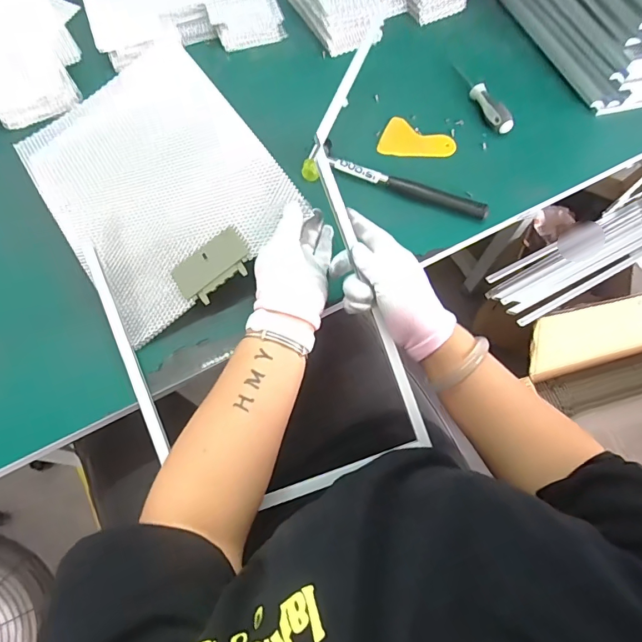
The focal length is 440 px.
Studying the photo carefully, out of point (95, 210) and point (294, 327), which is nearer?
point (294, 327)

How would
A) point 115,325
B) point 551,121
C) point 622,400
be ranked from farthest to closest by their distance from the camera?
point 622,400
point 551,121
point 115,325

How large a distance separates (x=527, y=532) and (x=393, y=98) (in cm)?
59.7

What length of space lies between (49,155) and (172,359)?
312 mm

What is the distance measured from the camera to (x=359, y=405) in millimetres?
572

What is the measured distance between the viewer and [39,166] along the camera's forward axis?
54.5 cm

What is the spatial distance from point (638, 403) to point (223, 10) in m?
1.160

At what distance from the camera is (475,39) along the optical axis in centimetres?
69.6

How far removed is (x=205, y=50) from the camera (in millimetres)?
674

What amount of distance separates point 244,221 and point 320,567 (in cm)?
35.0

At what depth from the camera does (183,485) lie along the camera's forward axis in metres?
0.350

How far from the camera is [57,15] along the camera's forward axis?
0.606 meters

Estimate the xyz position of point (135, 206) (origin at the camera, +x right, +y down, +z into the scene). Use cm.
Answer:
(-21.7, -13.4, 51.6)

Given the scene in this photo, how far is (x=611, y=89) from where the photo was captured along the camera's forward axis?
0.624 metres

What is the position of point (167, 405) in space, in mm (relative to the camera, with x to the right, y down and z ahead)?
(-164, 91, 475)

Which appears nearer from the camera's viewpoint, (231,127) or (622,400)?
(231,127)

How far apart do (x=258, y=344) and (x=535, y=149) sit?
1.756 ft

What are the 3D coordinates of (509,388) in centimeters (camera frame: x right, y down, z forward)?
(18.5, 6.6, 43.7)

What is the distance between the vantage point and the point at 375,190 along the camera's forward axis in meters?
0.591

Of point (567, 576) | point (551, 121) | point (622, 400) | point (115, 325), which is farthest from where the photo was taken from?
point (622, 400)

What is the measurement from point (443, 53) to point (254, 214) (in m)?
0.446

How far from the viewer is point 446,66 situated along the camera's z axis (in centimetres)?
67.6

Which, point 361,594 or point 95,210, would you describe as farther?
point 95,210
